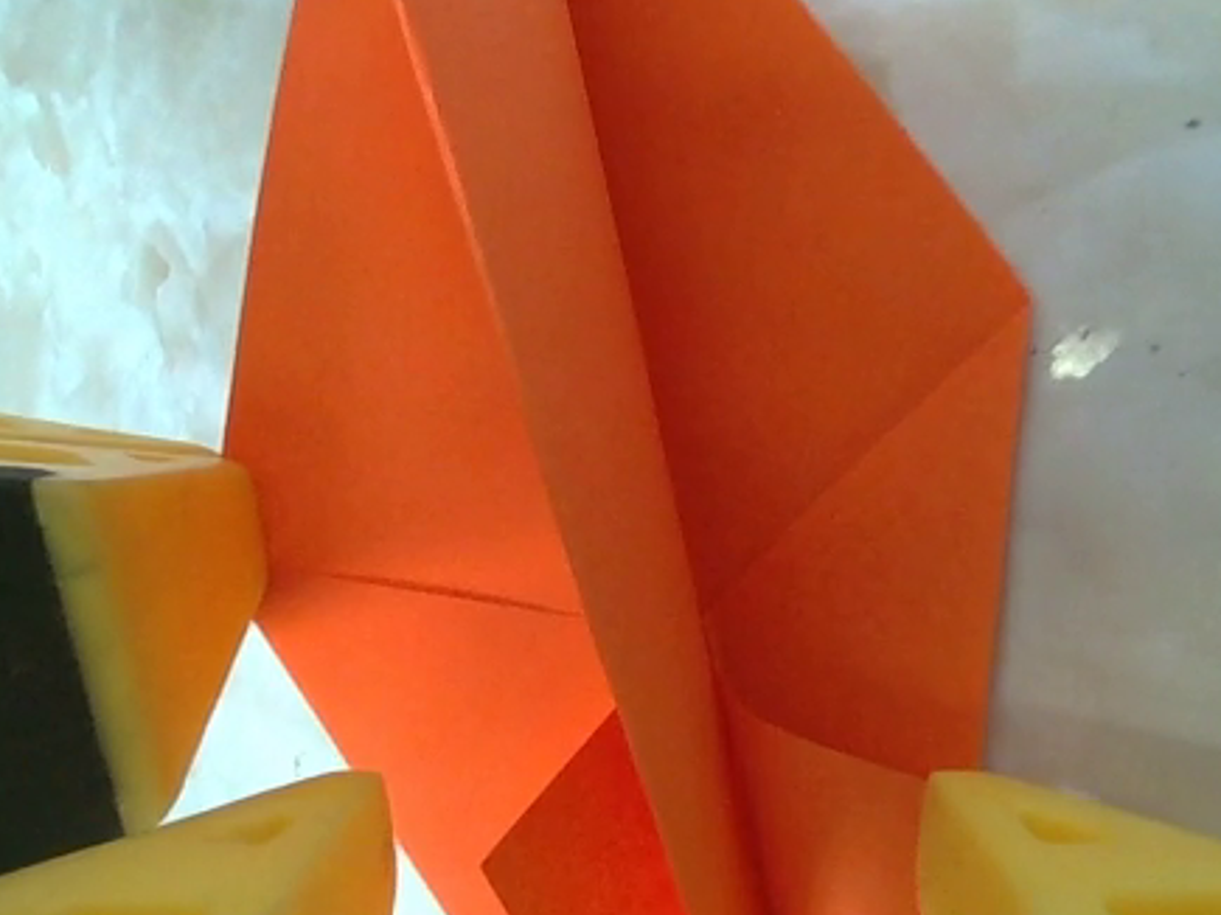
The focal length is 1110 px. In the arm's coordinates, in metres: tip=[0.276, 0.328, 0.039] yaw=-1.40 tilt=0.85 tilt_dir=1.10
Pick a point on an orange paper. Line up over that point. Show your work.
Orange paper: at (641, 369)
Where the gripper would land: (834, 753)
Gap right in the image: about -0.017 m
Gap up in the image: about 0.039 m
Image right, in the arm's axes = (cos(yaw), sin(yaw)) = (cos(-1.40), sin(-1.40)) = (0.170, -0.985)
Image up, in the arm's axes = (-sin(yaw), cos(yaw)) = (0.985, 0.170)
Move = gap right * image right + gap up * image up = -0.017 * (0.170, -0.985) + 0.039 * (0.985, 0.170) = (0.036, 0.023) m
Target = tip + move = (0.276, 0.328) + (0.036, 0.023) = (0.312, 0.351) m
Distance to move = sqrt(0.036^2 + 0.023^2) = 0.043 m
Lined up before moving (within 0.02 m)? 0.043 >= 0.02, so no
